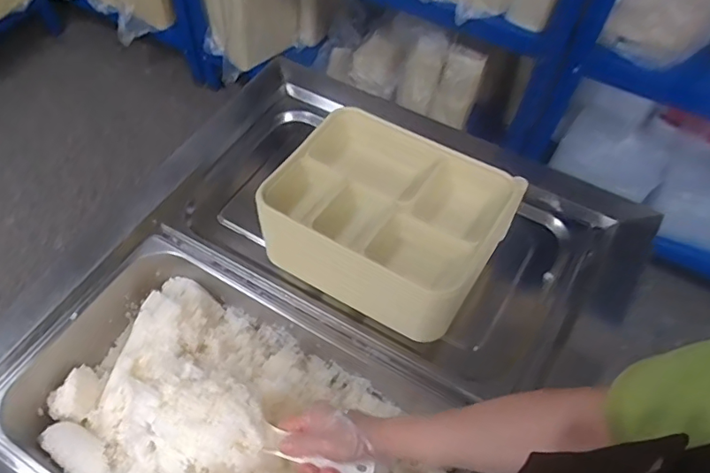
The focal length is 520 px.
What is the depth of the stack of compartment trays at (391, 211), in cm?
63.3
